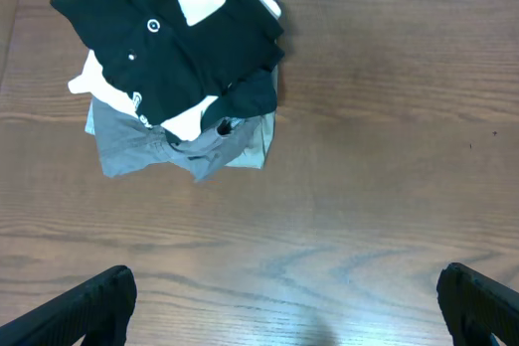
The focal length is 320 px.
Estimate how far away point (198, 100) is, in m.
0.378
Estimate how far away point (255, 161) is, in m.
0.463
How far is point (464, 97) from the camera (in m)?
0.465
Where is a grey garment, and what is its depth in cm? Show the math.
Pixel: (133, 146)
Endpoints: (95, 136), (241, 153)
Apparent span = √((241 − 95)² + (153 − 136)²) = 147 px
Actual span ≈ 21.7 cm
Depth = focal length × actual span ÷ apparent span = 320 × 21.7 ÷ 147 = 47.2 cm
